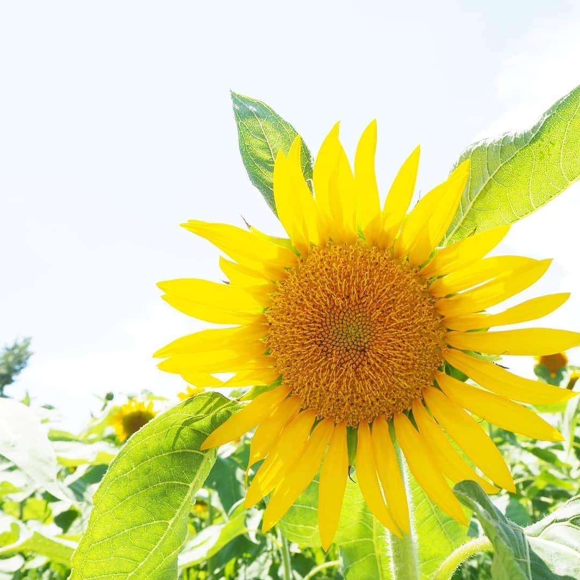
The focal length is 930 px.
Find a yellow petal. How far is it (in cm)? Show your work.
Pixel: (506, 381)
Edges: (443, 354), (567, 399)
Apparent span = sqrt((567 - 443)**2 + (399 - 354)**2) = 132 px
True span ~ 7.9 cm
Depth = focal length * true span / apparent span = 930 * 7.9 / 132 = 55.7 cm
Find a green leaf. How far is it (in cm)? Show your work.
Pixel: (265, 143)
Edges: (232, 91), (275, 212)
Apparent span = sqrt((275 - 232)**2 + (212 - 91)**2) = 128 px
True span ~ 8.3 cm
Depth = focal length * true span / apparent span = 930 * 8.3 / 128 = 60.3 cm
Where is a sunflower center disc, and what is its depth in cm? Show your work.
Pixel: (355, 333)
Edges: (303, 259), (407, 408)
Apparent span = sqrt((407 - 303)**2 + (408 - 259)**2) = 182 px
True span ~ 11.7 cm
Depth = focal length * true span / apparent span = 930 * 11.7 / 182 = 59.8 cm
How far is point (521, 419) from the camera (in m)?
0.538
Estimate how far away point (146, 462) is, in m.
0.537
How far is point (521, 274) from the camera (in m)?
0.538
